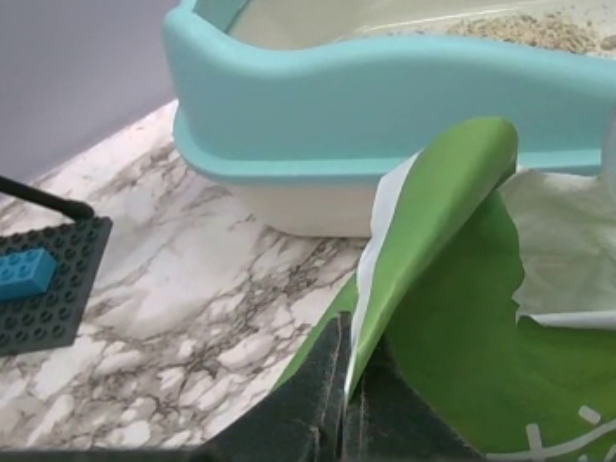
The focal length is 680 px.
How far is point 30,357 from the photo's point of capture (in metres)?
0.540

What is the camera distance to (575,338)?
16.7cm

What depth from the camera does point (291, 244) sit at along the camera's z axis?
527mm

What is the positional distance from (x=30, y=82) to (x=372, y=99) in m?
0.408

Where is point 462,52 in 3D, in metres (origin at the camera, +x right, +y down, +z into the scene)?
(0.083, -0.095, 0.357)

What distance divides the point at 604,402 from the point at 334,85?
26.2 cm

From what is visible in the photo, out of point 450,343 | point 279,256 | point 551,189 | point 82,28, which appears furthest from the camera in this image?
point 82,28

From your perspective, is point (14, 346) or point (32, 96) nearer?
point (14, 346)

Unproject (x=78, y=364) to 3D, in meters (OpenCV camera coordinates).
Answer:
(-0.168, 0.099, 0.519)

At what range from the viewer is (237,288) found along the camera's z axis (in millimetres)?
516

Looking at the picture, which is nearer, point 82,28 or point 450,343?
point 450,343

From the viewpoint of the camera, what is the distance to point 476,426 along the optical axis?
0.158m

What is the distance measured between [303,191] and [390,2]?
301mm

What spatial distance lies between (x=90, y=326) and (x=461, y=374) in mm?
438

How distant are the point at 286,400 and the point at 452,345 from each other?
64 mm

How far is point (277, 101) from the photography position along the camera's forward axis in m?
0.411

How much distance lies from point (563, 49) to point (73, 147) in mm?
484

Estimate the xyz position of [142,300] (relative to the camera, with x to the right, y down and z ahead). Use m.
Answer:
(-0.127, 0.054, 0.541)

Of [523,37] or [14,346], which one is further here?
[523,37]

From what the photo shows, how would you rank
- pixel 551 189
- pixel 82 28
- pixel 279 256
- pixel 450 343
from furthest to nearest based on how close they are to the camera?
pixel 82 28 → pixel 279 256 → pixel 551 189 → pixel 450 343

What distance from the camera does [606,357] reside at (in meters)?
0.170

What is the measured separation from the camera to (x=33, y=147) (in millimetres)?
701

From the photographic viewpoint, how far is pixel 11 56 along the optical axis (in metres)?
0.645
